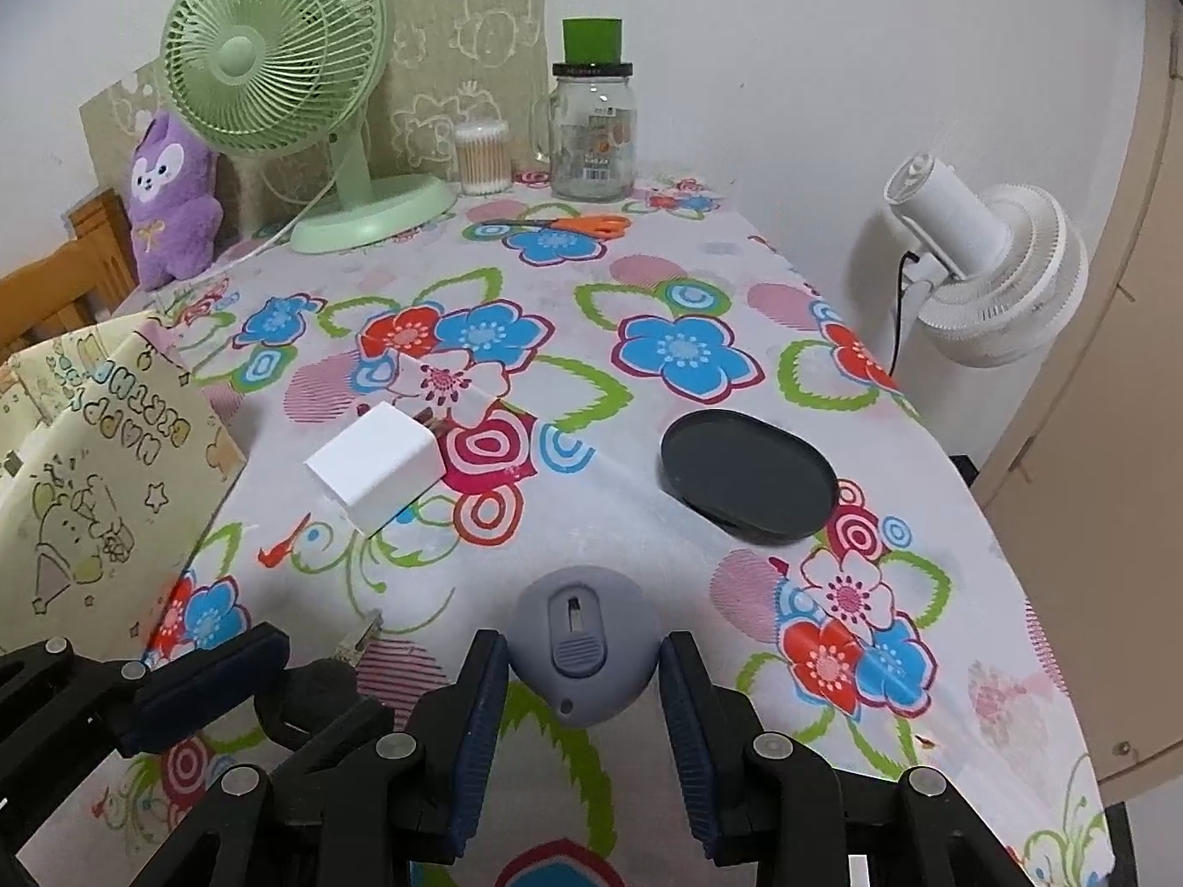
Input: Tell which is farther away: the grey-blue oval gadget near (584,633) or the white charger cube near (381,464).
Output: the white charger cube
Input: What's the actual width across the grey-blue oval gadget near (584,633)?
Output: 3.7 centimetres
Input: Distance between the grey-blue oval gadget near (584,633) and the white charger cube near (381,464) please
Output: 11.4 centimetres
